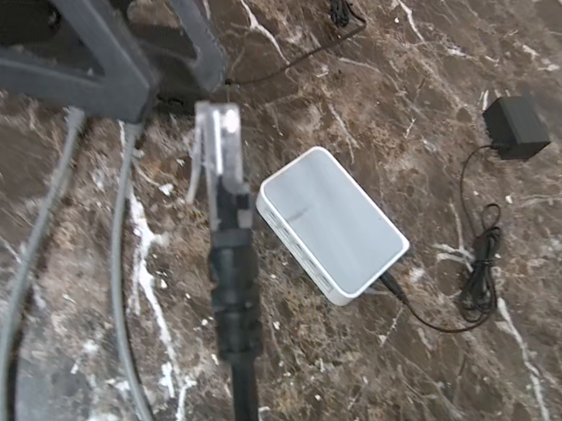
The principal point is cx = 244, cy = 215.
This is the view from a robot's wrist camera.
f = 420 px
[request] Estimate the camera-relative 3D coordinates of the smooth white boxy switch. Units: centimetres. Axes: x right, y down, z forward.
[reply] [5.2, -0.5, 31.6]
